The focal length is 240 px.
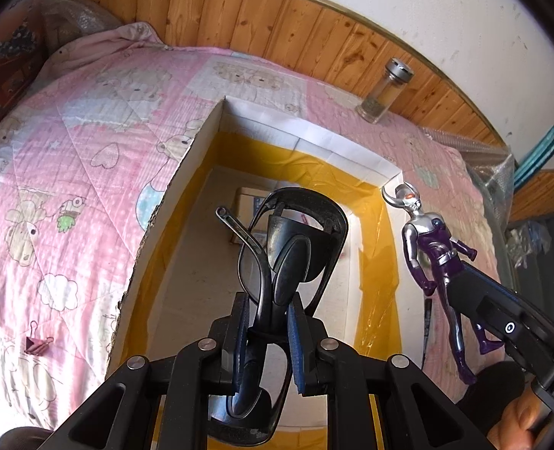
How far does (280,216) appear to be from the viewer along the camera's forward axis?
12.9 cm

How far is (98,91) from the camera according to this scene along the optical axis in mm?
309

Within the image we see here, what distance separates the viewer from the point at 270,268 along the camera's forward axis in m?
0.12

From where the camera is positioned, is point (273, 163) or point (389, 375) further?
point (273, 163)

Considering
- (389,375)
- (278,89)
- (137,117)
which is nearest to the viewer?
(389,375)

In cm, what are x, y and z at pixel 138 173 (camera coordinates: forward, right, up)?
(26.7, -17.9, 7.0)

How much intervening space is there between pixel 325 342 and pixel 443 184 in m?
0.65

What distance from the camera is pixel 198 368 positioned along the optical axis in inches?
2.44

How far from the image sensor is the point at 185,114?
34.0 cm

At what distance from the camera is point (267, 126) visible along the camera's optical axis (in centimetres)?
23.2

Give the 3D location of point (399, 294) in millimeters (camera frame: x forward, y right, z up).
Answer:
(205, 122, -66)

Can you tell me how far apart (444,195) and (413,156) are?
13.0 centimetres

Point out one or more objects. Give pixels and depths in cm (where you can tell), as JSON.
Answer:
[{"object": "pink binder clip", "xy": [38, 344]}, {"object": "open cardboard box", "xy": [307, 130], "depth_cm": 23.1}]

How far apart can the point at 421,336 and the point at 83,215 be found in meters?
0.38

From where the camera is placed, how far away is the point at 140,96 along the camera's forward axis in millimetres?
331

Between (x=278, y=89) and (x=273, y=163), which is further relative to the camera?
(x=278, y=89)

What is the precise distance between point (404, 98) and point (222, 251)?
0.67 m

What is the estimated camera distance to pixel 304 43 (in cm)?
45.1
